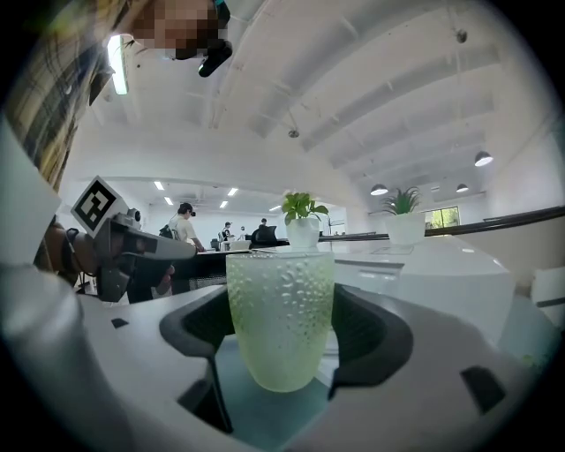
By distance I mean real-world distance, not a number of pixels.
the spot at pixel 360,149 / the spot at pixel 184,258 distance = 4.47 meters
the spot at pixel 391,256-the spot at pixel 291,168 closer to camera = the spot at pixel 391,256
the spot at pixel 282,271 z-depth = 0.06 meters
